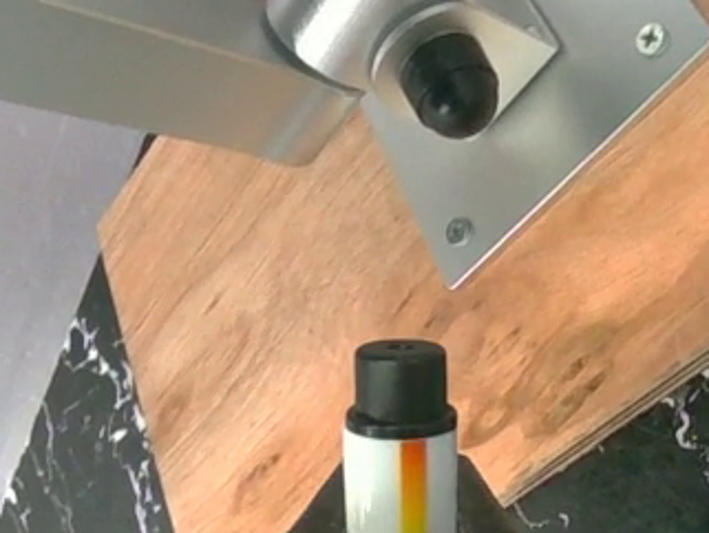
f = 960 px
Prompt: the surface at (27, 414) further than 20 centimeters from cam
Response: yes

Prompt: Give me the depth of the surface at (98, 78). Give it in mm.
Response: 216 millimeters

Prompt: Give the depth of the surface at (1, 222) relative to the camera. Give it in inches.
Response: 18.3 inches

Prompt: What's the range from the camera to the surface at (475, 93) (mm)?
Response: 232 millimeters

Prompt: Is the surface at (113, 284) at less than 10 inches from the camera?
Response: no

